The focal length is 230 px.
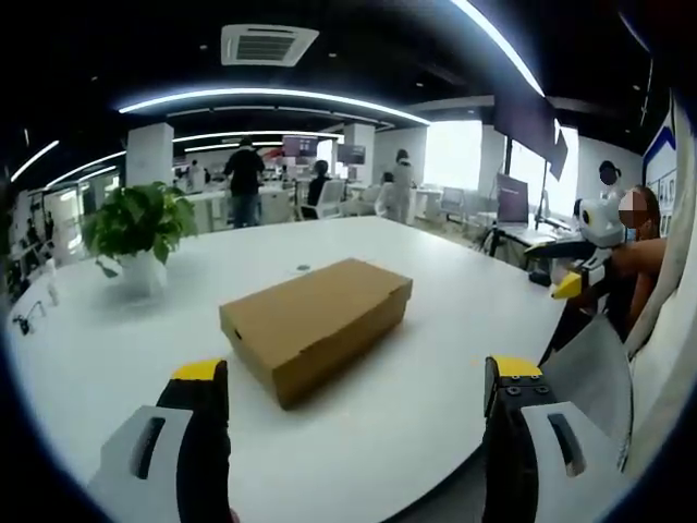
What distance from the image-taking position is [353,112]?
5.118 meters

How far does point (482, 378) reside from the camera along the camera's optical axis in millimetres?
293

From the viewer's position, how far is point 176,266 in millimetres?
601

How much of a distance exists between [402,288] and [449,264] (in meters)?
0.428

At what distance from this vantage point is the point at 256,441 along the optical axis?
188mm

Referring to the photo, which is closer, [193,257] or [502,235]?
[193,257]

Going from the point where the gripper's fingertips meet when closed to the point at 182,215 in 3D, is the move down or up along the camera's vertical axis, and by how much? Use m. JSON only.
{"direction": "up", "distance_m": 0.174}

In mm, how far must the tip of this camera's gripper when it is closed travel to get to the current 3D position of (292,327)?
171

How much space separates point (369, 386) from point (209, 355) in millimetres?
266

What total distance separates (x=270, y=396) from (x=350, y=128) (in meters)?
6.911

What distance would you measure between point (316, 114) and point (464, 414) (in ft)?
21.433

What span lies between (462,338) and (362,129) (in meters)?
6.808

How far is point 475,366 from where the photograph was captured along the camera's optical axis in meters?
0.320

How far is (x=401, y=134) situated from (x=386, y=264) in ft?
20.669

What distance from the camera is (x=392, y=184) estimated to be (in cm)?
331.5

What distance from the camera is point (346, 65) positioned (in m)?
2.915

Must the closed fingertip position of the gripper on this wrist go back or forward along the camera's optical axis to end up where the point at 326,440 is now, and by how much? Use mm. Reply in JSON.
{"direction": "forward", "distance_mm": 83}

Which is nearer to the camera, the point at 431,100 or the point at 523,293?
the point at 523,293

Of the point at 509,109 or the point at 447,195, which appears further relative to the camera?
the point at 447,195

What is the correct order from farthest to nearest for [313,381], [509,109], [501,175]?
[501,175], [509,109], [313,381]

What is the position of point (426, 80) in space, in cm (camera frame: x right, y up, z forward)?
(133.8, 345.5, 328.4)

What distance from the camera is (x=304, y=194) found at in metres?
3.267

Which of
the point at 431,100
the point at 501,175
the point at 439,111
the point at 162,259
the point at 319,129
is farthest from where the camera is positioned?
the point at 319,129

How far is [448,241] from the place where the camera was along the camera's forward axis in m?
1.005

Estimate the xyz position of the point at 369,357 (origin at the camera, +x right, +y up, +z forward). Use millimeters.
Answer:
(21, -159, 349)

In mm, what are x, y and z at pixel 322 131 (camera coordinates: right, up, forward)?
(-1066, 4027, 6378)

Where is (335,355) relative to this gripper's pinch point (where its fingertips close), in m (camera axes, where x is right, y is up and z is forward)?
(-0.026, -0.080, 0.170)
